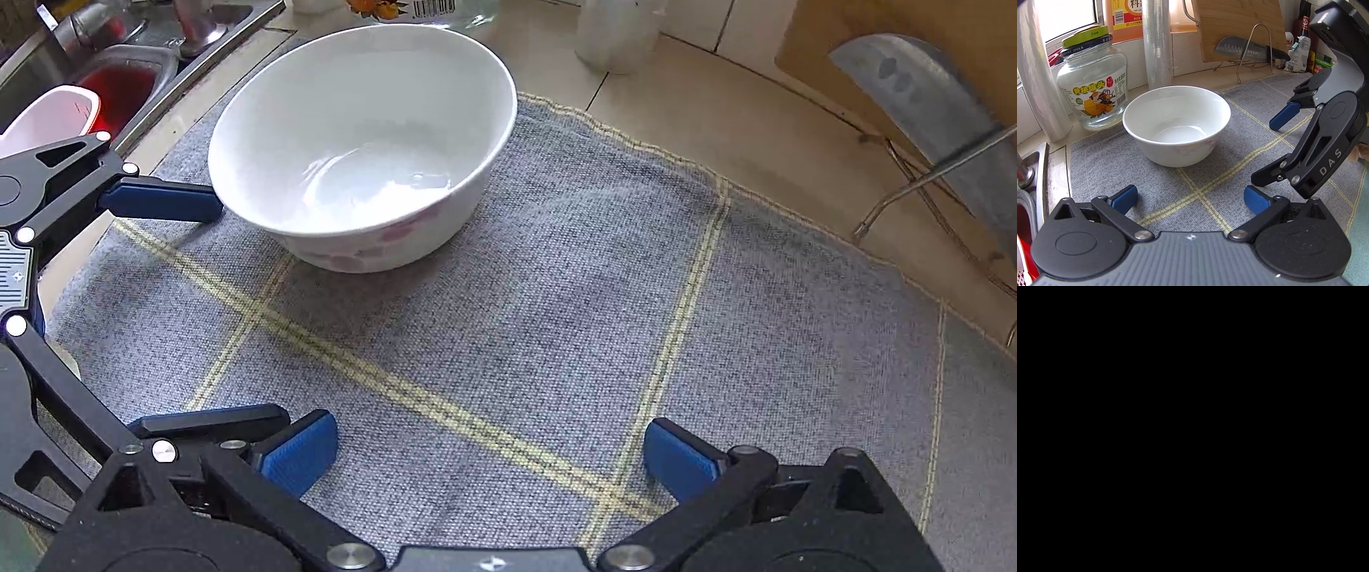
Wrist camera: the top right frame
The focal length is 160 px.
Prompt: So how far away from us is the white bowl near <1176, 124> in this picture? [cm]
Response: approx. 21.5cm

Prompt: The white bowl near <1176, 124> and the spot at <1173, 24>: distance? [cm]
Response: approx. 30.9cm

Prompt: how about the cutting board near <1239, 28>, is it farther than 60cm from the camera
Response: nope

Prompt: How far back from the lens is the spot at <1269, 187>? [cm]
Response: approx. 15.5cm

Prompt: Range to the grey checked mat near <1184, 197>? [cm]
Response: approx. 14.9cm

